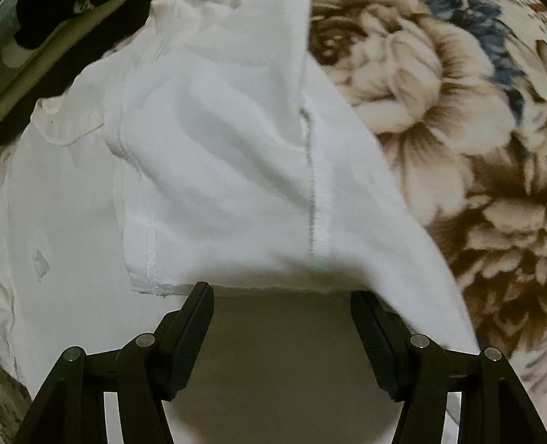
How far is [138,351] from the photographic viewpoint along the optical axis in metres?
0.07

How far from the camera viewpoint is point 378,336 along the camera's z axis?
0.08 m

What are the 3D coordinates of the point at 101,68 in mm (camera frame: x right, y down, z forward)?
(-177, -155, 197)

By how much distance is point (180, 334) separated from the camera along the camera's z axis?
0.08 m

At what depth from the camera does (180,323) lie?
8.9 cm

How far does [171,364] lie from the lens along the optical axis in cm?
7.0

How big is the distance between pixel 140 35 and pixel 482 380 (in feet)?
1.11

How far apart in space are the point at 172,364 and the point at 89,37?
0.37m

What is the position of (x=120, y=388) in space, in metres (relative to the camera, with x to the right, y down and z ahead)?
(-0.041, 0.045, 0.053)

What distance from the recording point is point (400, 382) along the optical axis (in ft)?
0.20

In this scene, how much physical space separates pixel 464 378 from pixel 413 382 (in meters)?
0.02

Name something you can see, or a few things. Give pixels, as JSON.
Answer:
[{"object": "floral blanket", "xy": [479, 118]}, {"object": "white T-shirt", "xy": [66, 206]}, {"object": "folded-over sleeve", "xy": [218, 167]}]

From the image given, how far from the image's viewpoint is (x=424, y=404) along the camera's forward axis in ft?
0.15

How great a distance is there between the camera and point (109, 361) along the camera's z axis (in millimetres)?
69
